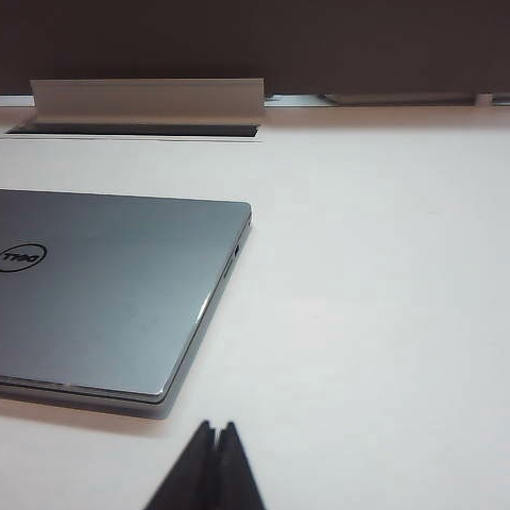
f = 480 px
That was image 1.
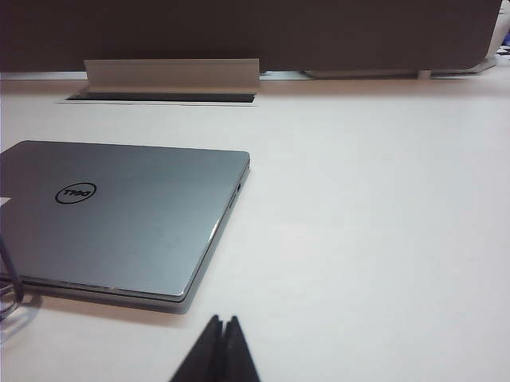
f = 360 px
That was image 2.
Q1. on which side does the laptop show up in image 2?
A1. Left

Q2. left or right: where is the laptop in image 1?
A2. Left

